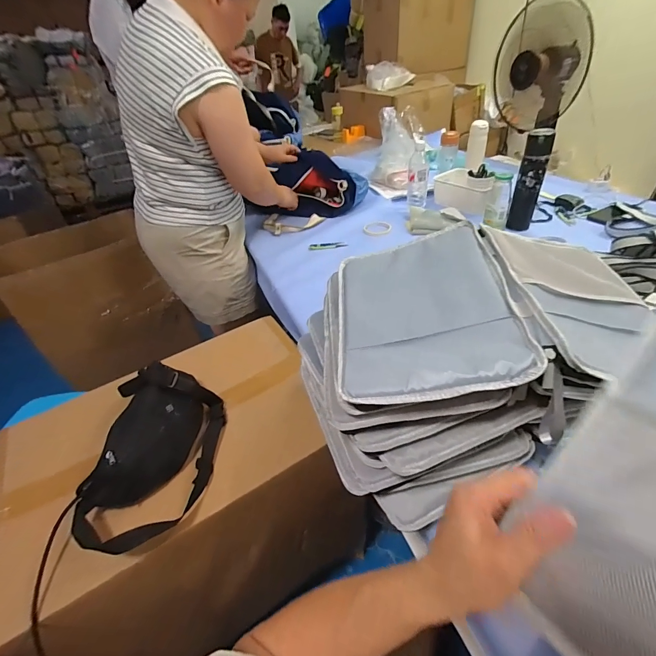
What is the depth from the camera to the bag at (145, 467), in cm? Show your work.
Edge pixels: (189, 374), (114, 555)
Actual size across the line of sight: about 31.5 cm
Apparent size = sqrt((189 - 114)^2 + (555 - 374)^2) = 196 px
Focal length: about 340 px
Distance from the camera = focal length * actual size / apparent size = 340 * 31.5 / 196 = 54.6 cm
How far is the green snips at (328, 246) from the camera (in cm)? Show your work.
Edge pixels: (308, 247), (347, 244)
Actual size across the line of sight: about 12.4 cm
Apparent size = sqrt((347 - 308)^2 + (247 - 244)^2) = 39 px
Distance from the camera = focal length * actual size / apparent size = 340 * 12.4 / 39 = 108.1 cm
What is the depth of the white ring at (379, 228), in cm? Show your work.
Edge pixels: (363, 229), (391, 228)
Actual size across the line of sight: about 9.5 cm
Apparent size = sqrt((391 - 363)^2 + (229 - 228)^2) = 28 px
Distance from the camera = focal length * actual size / apparent size = 340 * 9.5 / 28 = 115.4 cm
